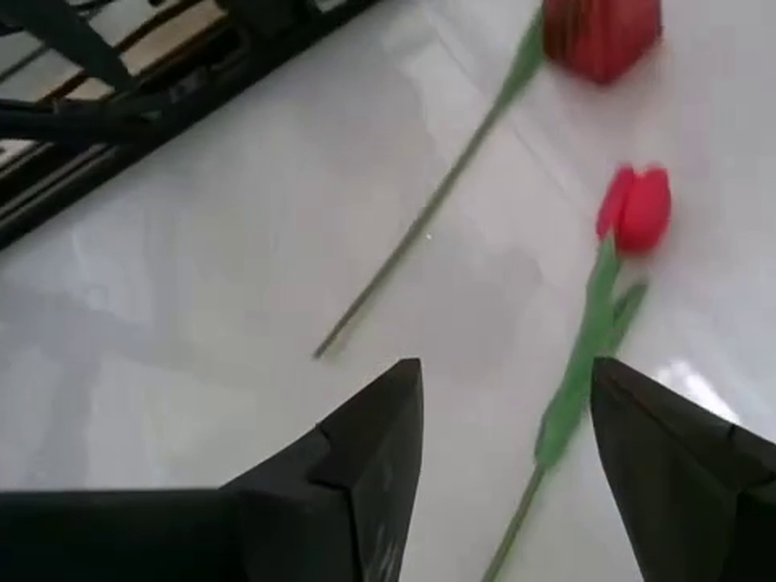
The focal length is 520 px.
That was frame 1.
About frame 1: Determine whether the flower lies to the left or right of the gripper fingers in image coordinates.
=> Right.
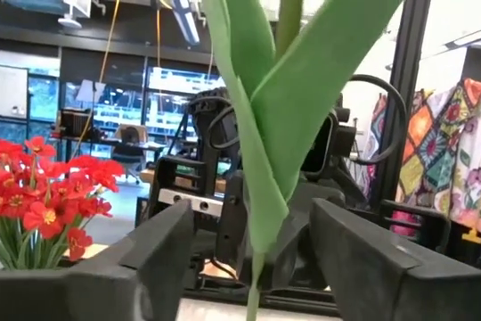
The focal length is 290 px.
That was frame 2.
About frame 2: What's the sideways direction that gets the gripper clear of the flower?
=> Right.
